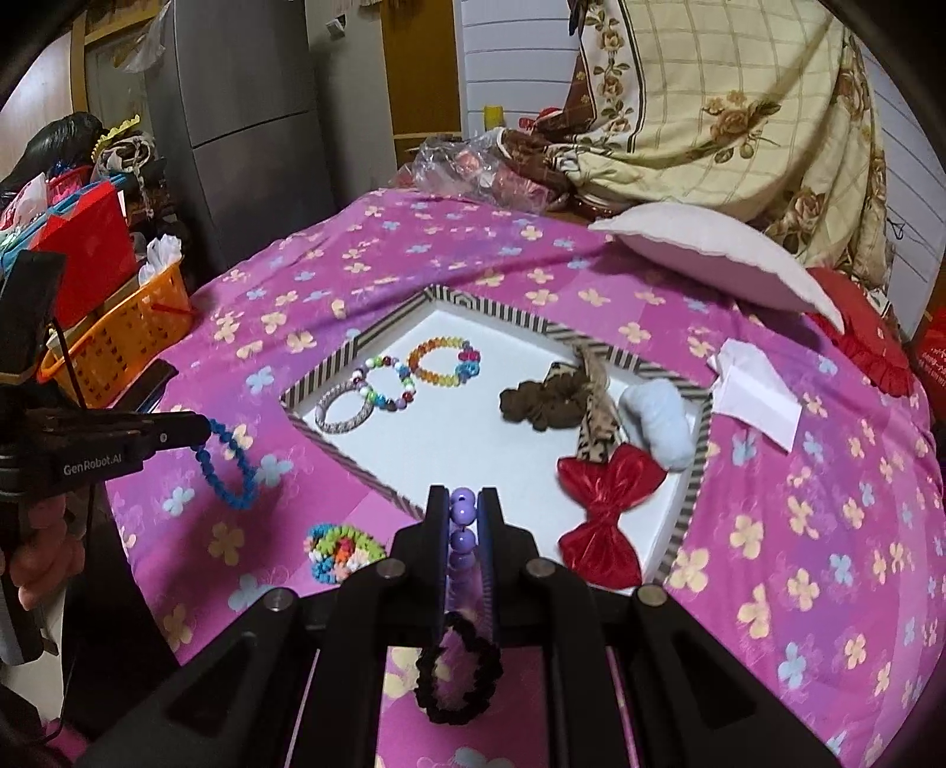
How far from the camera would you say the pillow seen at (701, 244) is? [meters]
Roughly 0.377 meters.
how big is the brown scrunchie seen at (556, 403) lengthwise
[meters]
Roughly 0.075 meters.
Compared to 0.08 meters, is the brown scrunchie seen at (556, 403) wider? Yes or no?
No.
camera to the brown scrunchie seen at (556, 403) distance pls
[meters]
Roughly 0.300 meters.
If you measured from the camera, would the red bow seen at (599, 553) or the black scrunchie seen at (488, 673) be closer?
The black scrunchie.
